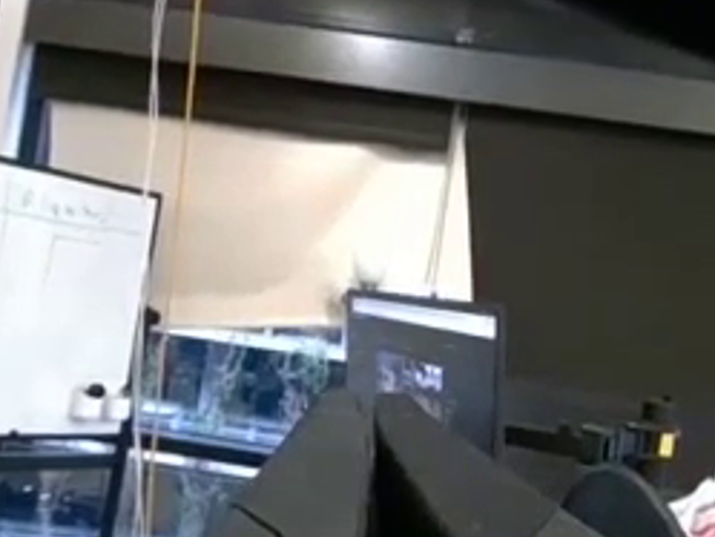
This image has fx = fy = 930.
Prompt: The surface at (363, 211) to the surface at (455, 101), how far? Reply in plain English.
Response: ~0.53 m

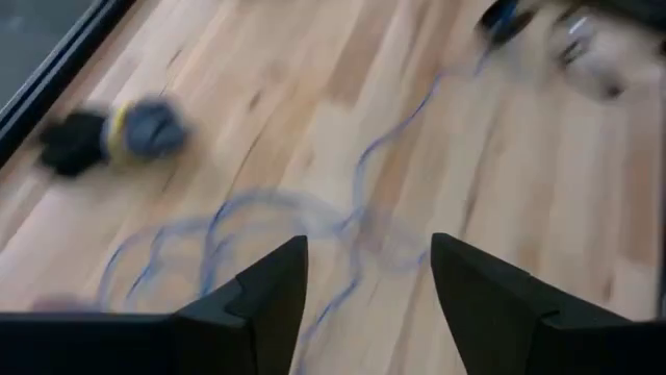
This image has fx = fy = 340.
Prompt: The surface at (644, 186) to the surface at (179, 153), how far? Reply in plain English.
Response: ~0.57 m

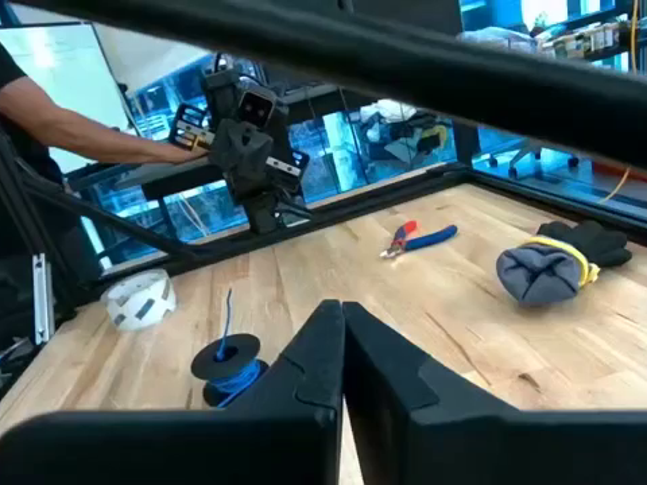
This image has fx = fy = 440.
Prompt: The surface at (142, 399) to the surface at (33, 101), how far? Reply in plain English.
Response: ~0.56 m

